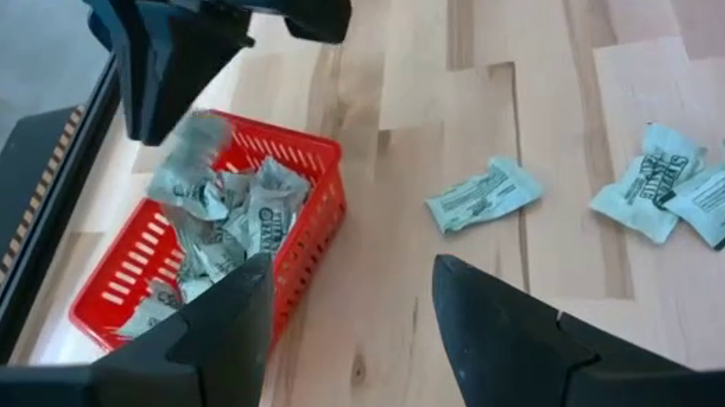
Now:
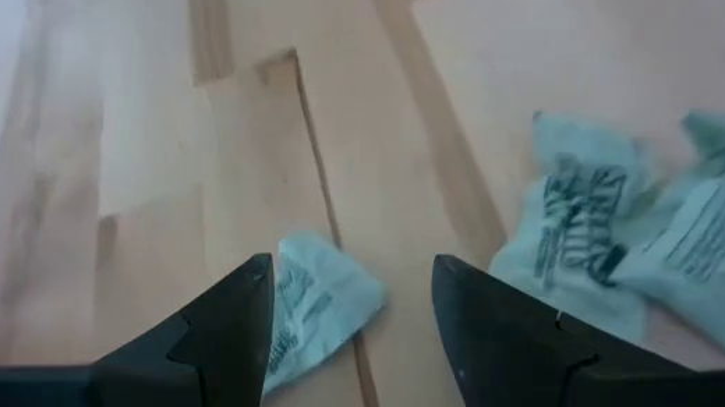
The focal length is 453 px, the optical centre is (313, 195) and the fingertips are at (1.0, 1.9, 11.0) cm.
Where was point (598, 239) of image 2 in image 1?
[663, 187]
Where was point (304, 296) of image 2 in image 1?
[501, 184]
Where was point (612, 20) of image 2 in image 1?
[718, 83]
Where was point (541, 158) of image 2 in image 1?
[645, 145]
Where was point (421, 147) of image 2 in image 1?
[579, 129]
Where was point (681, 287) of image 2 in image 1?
[696, 214]
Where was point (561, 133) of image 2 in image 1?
[659, 135]
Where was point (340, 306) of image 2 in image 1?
[519, 192]
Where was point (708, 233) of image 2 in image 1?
[719, 191]
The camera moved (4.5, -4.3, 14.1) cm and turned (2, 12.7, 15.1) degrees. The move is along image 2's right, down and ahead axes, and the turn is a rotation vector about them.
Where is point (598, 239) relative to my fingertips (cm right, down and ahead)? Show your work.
Match in image 1: (663, 187)
Lens distortion: small
Corrected for the turn = (663, 187) rotated by (-2, -12.7, -15.1) degrees = (514, 136)
Disparity in y = 136 − 239 = -103 px
Pixels from centre = 136 − 195 = -59 px
Depth = (focal length × move down − pixels from centre × move ahead) / disparity = (453 × (-4.3) − (-59) × 14.1) / (-103) = (-1947.9 − (-831.9)) / (-103) = -1116 / (-103) = 10.8 cm
Right of the camera = (x − centre x) × depth / focal length = (598 − 313) × 10.8 / 453 = 6.8 cm
Down from the camera = (y − centre y) × depth / focal length = (239 − 195) × 10.8 / 453 = 1.0 cm
From the fingertips = (right, down, depth) − fingertips = (6.8, 1.0, 10.8) − (1.0, 1.9, 11.0) = (5.8, -0.9, -0.2) cm
Would the fingertips close on that exact spot? no
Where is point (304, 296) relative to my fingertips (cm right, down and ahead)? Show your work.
Match in image 1: (501, 184)
Lens distortion: small
Corrected for the turn = (501, 184) rotated by (-2, -12.7, -15.1) degrees = (386, 167)
Disparity in y = 167 − 296 = -129 px
Pixels from centre = 167 − 195 = -28 px
Depth = (focal length × move down − pixels from centre × move ahead) / disparity = (453 × (-4.3) − (-28) × 14.1) / (-129) = (-1947.9 − (-394.8)) / (-129) = -1553.1 / (-129) = 12.0 cm
Right of the camera = (x − centre x) × depth / focal length = (304 − 313) × 12.0 / 453 = -0.2 cm
Down from the camera = (y − centre y) × depth / focal length = (296 − 195) × 12.0 / 453 = 2.7 cm
From the fingertips = (right, down, depth) − fingertips = (-0.2, 2.7, 12.0) − (1.0, 1.9, 11.0) = (-1.2, 0.8, 1.0) cm
Would the fingertips close on that exact spot? maybe
